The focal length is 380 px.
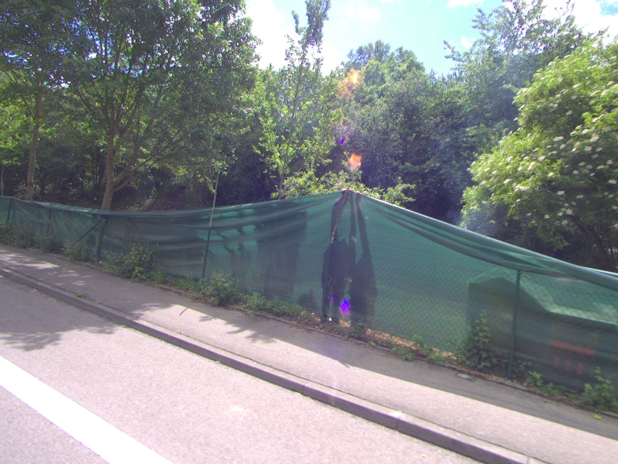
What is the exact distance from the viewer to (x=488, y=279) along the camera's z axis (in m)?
4.71

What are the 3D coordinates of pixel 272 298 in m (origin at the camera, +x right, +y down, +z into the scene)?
(-0.65, 1.14, 6.83)

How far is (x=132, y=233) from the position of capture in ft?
29.9

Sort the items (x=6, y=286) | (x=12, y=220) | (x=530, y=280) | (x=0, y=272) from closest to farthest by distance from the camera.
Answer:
(x=530, y=280) → (x=6, y=286) → (x=0, y=272) → (x=12, y=220)

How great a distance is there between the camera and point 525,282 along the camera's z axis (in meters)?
4.51

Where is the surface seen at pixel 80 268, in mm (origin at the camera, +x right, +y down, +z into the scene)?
(-5362, 837, 9350)

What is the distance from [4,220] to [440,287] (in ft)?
44.6

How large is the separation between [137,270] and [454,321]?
6.54 metres

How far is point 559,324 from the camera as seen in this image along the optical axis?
169 inches

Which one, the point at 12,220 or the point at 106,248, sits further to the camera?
the point at 12,220

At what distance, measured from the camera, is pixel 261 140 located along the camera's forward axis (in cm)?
944

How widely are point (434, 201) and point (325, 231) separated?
1876cm

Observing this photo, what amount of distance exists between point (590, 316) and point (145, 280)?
26.0 ft

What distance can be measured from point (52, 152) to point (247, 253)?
2543cm

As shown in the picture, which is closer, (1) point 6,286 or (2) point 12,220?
(1) point 6,286

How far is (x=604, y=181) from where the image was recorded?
24.5 feet

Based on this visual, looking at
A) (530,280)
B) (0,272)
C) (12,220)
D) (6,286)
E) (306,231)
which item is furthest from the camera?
(12,220)

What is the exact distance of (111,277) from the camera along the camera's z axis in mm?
8623

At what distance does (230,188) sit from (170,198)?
280 inches

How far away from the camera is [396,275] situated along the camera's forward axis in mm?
5413

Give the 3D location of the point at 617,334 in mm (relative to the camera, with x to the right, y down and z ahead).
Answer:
(3361, 1077, 3914)

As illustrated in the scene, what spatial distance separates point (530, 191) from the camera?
766cm

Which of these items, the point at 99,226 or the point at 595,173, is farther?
the point at 99,226
